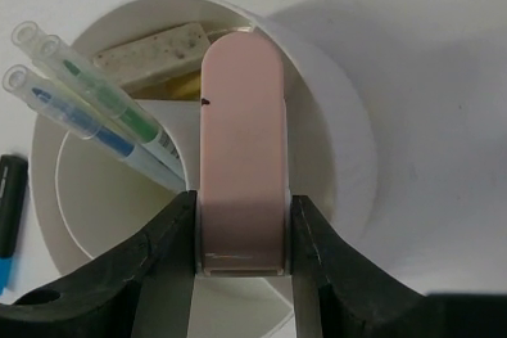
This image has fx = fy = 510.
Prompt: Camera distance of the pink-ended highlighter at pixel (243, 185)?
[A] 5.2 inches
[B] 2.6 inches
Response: [A] 5.2 inches

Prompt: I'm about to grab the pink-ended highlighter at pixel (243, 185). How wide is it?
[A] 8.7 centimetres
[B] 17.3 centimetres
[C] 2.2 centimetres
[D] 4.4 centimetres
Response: [C] 2.2 centimetres

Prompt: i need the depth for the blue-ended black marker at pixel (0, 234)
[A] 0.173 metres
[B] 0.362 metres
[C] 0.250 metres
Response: [B] 0.362 metres

